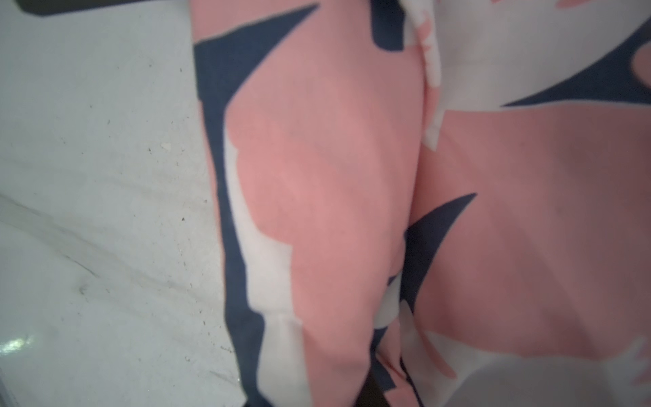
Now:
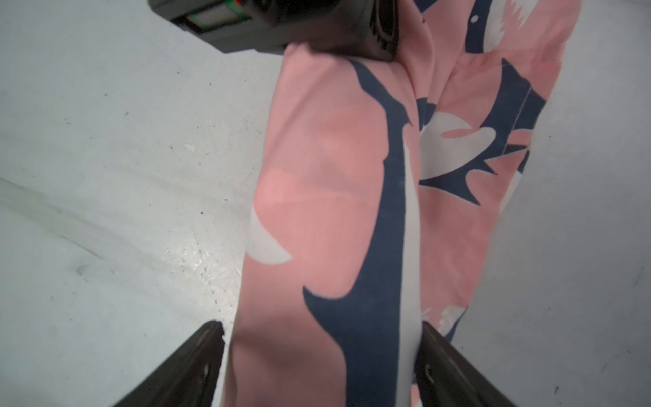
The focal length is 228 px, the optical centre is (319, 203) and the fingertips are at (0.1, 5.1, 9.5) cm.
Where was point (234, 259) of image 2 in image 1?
[219, 271]
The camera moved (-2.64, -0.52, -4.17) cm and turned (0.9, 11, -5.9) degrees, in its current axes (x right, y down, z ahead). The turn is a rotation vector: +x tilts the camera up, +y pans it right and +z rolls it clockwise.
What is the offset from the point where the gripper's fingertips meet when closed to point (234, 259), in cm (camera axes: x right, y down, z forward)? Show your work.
Match in image 1: (219, 271)
Lens distortion: small
Corrected for the turn = (219, 271) rotated by (-0.9, -11, 5.9) degrees = (153, 269)
Disparity in x = 153 - 234 = -81 px
Pixels from centre = 153 - 319 = -166 px
Depth = (focal length · move right - pixels from centre · move ahead) / disparity = (228 · (-2.64) - (-166) · (-4.17)) / (-81) = (-601.92 - 692.22) / (-81) = -1294.14 / (-81) = 16.0 cm
Right of the camera ≈ -5.9 cm
Down from the camera ≈ 3.6 cm
Offset = (right, down, depth) - fingertips = (-5.9, 3.6, 16.0) - (0.1, 5.1, 9.5) = (-6.0, -1.5, 6.5) cm
If I closed now, would that point be between the fingertips? no
